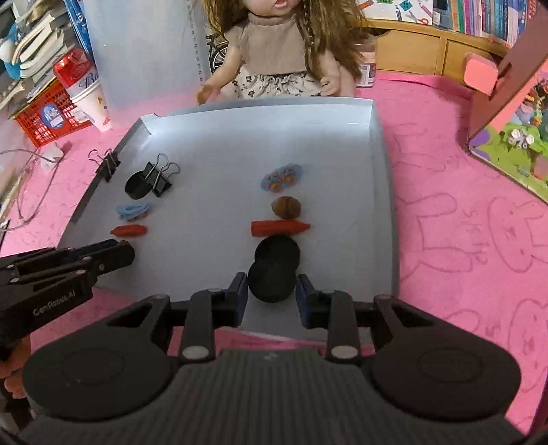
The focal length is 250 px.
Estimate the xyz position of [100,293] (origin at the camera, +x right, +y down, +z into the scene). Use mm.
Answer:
(-164, 72, 197)

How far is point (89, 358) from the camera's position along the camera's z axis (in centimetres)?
4.5

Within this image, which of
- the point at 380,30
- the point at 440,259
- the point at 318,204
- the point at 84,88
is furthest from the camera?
the point at 84,88

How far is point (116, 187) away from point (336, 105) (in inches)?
10.57

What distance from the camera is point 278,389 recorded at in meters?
0.044

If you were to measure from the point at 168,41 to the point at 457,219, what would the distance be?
0.405m

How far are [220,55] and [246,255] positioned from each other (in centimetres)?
27.3

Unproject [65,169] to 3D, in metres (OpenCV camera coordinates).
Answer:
(-0.382, -0.090, 0.352)

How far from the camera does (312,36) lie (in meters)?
0.235

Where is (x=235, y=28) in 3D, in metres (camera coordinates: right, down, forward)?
(-0.045, -0.237, 0.251)

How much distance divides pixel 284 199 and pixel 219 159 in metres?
0.099

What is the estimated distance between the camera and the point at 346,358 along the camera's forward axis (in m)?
0.054

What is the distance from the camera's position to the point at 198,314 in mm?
75

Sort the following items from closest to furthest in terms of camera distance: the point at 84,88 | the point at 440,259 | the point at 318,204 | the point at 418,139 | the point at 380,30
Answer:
the point at 440,259, the point at 318,204, the point at 418,139, the point at 380,30, the point at 84,88

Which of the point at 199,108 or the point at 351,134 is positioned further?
the point at 199,108

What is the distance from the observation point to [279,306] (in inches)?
6.67

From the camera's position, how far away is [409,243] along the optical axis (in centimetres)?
17.7

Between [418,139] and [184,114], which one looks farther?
[184,114]

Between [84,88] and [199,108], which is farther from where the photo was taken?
[84,88]

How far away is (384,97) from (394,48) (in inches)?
3.57

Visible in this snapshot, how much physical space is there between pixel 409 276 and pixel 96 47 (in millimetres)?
537

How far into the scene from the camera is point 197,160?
0.864 ft

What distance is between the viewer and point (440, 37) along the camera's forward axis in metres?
0.234
